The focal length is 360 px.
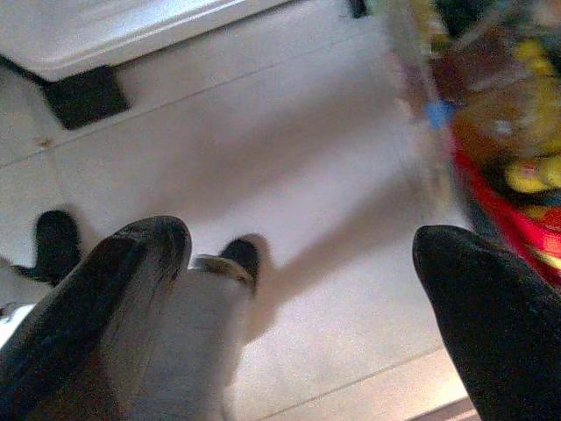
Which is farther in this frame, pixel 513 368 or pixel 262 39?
pixel 262 39

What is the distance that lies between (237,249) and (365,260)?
0.747 ft

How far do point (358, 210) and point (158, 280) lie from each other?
0.572m

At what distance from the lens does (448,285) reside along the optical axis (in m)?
0.083

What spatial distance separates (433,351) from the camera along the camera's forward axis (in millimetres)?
631

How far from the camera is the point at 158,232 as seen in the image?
0.083m

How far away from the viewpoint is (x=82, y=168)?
597 millimetres

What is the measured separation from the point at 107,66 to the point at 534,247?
24.31 inches

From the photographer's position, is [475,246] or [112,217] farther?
[112,217]

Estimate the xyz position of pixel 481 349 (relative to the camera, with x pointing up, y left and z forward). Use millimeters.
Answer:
(-29, -41, 72)

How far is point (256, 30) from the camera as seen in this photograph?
1.959ft

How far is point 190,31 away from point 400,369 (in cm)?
68.4

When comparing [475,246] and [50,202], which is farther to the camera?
[50,202]

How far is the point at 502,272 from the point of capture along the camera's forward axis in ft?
0.224

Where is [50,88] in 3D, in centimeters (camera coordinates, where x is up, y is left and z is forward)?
(18.9, 36.5, 56.2)

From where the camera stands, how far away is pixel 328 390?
2.082 feet

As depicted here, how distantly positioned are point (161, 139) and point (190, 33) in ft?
0.586

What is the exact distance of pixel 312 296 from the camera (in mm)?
632

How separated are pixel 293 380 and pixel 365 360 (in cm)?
13.5

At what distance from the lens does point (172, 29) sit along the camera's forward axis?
0.564 meters

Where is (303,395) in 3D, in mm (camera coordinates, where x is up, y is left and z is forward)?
(-338, -43, 634)
